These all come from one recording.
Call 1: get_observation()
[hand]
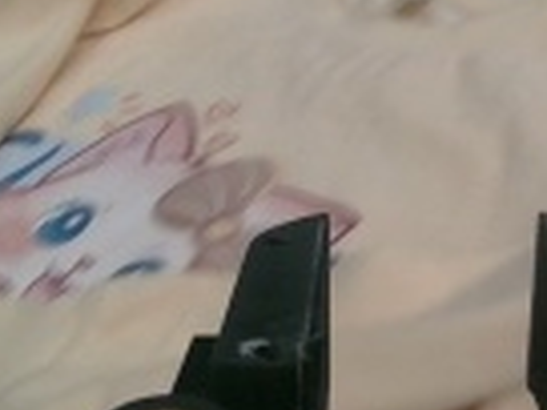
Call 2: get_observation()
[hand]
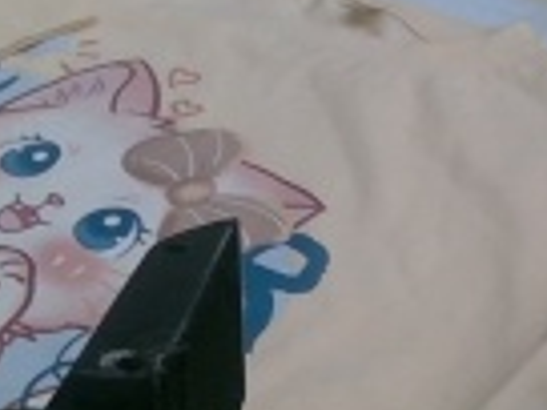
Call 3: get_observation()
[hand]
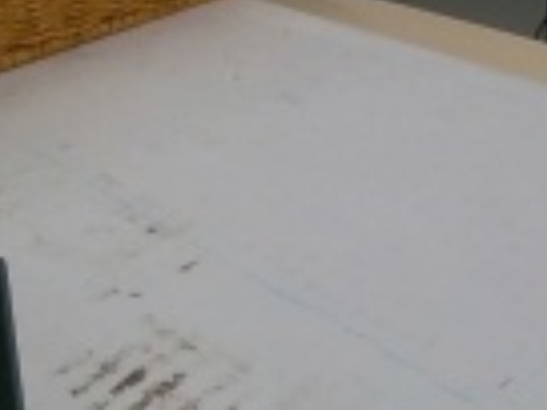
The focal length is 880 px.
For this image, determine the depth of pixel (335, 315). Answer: 28.7 centimeters.
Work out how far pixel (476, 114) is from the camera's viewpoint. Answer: 40.4 centimeters.
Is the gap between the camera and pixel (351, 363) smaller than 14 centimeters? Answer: No.
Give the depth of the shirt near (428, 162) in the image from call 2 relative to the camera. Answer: 32.1 centimeters.
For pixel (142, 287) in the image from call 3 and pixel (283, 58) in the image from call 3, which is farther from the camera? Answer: Pixel (283, 58) in the image from call 3.
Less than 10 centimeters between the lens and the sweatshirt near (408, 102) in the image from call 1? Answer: No.
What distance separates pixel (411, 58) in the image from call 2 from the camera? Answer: 37.4 centimeters.
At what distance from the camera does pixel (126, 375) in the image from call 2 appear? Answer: 7.2 centimeters.
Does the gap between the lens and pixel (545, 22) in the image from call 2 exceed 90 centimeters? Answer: No.
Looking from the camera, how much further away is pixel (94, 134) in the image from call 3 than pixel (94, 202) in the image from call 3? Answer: 5.9 centimeters.
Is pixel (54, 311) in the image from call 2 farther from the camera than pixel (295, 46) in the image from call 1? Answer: No.
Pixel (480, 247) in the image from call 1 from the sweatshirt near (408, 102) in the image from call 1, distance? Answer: 8.6 centimeters.
